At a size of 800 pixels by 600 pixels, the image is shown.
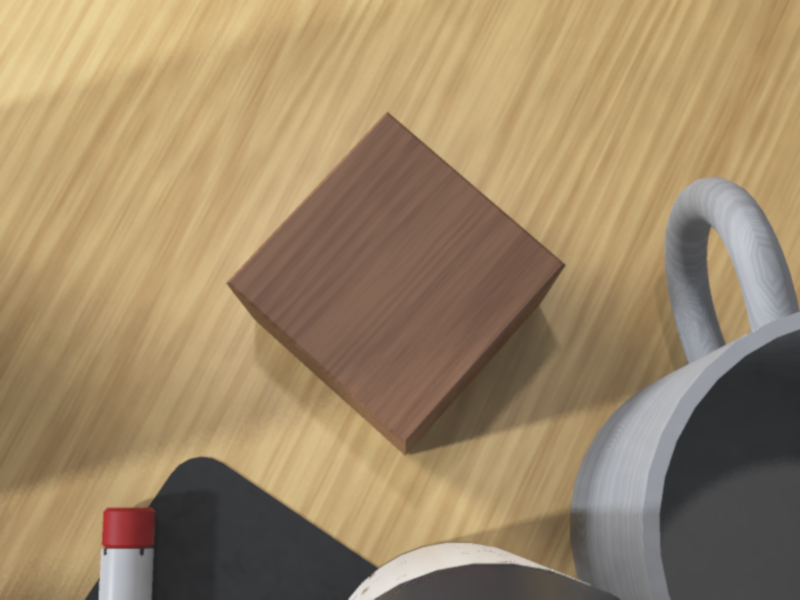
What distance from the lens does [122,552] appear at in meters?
0.290

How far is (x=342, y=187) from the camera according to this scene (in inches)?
10.42

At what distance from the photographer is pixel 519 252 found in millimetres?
262

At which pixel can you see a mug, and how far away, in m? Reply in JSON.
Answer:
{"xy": [720, 445], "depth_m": 0.303}

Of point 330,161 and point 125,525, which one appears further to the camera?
point 330,161

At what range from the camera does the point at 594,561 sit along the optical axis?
10.56 inches

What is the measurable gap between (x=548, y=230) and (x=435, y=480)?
2.87 inches

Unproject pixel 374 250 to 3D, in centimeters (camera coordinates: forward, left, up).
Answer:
(26.2, 0.6, 1.1)

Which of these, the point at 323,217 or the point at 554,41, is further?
the point at 554,41

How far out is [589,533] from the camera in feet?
0.892

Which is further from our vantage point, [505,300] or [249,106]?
[249,106]

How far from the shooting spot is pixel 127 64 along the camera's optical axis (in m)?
0.326

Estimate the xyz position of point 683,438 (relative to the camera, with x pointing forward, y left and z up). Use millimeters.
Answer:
(304, -73, -35)

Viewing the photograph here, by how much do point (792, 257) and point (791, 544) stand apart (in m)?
0.075

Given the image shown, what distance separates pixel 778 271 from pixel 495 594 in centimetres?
10.9

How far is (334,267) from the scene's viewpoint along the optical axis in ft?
0.858

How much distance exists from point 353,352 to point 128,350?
0.082m

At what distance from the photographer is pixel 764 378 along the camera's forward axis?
306mm
